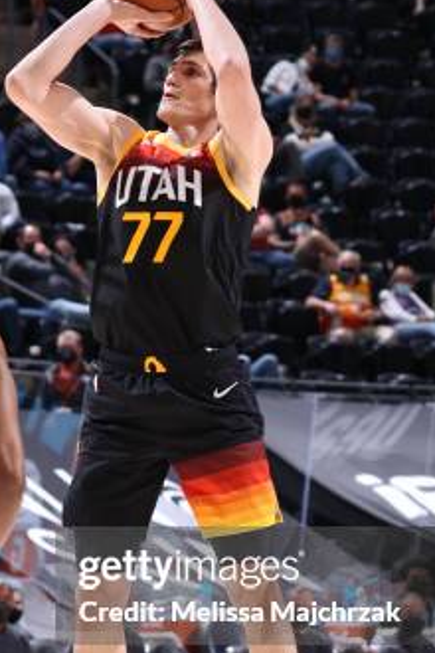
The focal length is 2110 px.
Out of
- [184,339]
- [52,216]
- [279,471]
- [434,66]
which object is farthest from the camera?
[434,66]

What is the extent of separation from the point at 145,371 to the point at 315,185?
12896 millimetres

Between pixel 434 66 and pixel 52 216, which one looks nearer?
pixel 52 216

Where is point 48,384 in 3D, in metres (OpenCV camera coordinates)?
(-1.04, 0.36, 12.94)

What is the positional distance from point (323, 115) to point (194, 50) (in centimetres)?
1366

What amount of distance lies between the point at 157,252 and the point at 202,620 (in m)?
7.16

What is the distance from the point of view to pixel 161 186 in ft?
20.8

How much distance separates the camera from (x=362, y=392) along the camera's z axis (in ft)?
48.8

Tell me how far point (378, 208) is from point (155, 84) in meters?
2.29

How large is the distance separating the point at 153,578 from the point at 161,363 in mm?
6672

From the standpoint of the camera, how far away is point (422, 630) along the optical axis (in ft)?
44.5

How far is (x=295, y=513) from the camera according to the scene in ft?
43.6

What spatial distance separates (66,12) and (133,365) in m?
13.8

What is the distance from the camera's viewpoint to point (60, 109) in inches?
255

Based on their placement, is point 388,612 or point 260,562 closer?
point 260,562

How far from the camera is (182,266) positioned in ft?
20.5

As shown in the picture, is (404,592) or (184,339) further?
(404,592)

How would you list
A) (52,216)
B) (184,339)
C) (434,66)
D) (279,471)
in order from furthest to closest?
(434,66) → (52,216) → (279,471) → (184,339)

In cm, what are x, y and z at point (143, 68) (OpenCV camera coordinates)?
(-69, -241, 1979)

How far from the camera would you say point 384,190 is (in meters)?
19.2

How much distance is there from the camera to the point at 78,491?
250 inches

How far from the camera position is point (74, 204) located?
17.2m

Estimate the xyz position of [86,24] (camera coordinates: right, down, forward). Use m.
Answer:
(-0.39, -0.88, 6.22)
